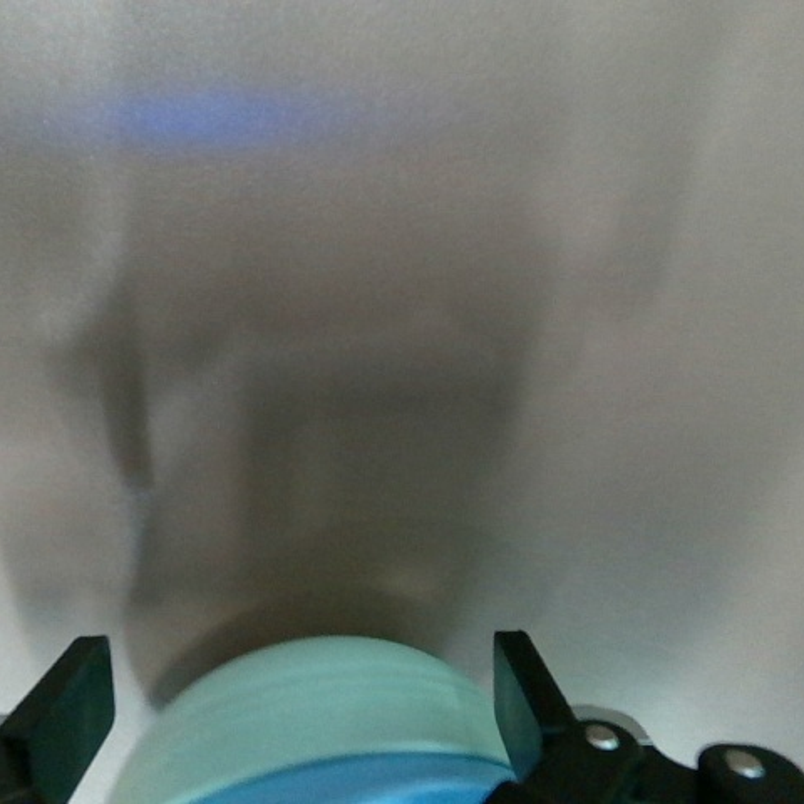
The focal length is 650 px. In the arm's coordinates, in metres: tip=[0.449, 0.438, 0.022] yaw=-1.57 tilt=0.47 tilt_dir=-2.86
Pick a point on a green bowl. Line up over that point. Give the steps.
Green bowl: at (312, 712)
Going straight down, the gripper lands at: (306, 640)
Offset right in the picture ≈ 0.000 m
Offset up in the picture ≈ -0.001 m
Picture right, in the arm's axes = (cos(yaw), sin(yaw)) = (cos(-1.57), sin(-1.57)) = (0.001, -1.000)
Picture up, in the arm's axes = (-sin(yaw), cos(yaw)) = (1.000, 0.001)
Move = offset right × picture right + offset up × picture up = 0.000 × (0.001, -1.000) + (-0.001) × (1.000, 0.001) = (-0.001, 0.000) m
Goal = tip + move = (0.449, 0.438) + (-0.001, 0.000) = (0.448, 0.438) m
Distance to move = √((-0.001)² + 0.000²) = 0.001 m
Already lined up (within 0.02 m)? 0.001 < 0.02, so yes
